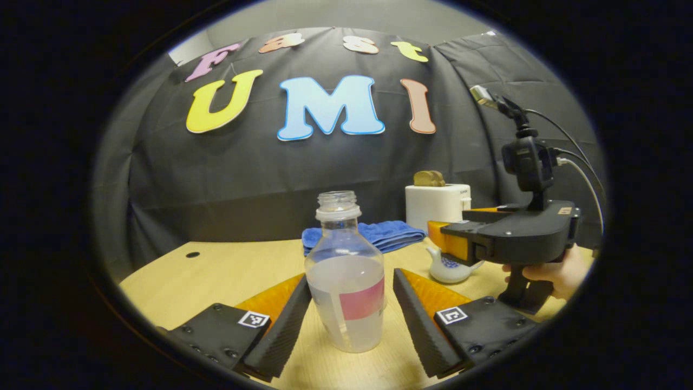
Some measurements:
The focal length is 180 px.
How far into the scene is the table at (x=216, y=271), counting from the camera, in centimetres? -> I'd say 33.6 centimetres.
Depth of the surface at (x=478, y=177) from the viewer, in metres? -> Looks like 0.651 metres.
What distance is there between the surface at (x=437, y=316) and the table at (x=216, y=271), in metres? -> It's about 0.513 metres.
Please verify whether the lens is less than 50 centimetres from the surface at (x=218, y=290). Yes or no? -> Yes
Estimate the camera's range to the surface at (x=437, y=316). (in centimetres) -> Somewhere near 6.3 centimetres.
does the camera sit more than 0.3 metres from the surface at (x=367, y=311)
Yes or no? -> No
